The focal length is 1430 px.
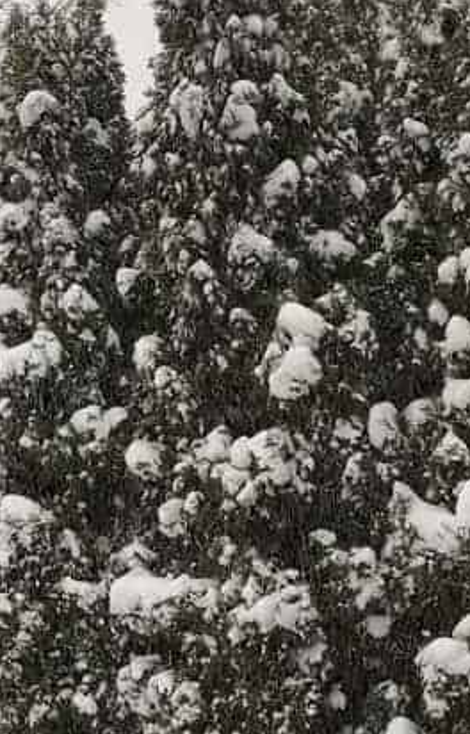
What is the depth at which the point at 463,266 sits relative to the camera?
22.0 ft

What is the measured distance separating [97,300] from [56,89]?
3.79 ft

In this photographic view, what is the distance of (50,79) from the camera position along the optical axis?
296 inches

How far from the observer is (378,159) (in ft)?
24.5

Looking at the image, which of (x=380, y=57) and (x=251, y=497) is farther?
(x=380, y=57)

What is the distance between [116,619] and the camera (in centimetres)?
692

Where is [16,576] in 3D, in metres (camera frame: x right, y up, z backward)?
(-1.07, -1.02, -6.94)

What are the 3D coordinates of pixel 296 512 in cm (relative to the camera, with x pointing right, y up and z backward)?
(29, -68, -675)

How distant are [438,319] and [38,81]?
2434 millimetres

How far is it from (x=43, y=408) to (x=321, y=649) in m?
1.86

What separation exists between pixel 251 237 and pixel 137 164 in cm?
83

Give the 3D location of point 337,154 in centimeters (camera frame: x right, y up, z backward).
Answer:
(51, 106, -724)

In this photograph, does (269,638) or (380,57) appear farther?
(380,57)

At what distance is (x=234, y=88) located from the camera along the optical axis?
7.09 meters

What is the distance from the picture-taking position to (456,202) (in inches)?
267

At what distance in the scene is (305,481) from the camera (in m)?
6.72

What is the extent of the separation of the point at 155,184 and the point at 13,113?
858 millimetres

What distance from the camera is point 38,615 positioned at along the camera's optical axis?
685cm

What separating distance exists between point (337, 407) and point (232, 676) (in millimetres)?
1360

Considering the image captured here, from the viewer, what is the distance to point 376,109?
301 inches
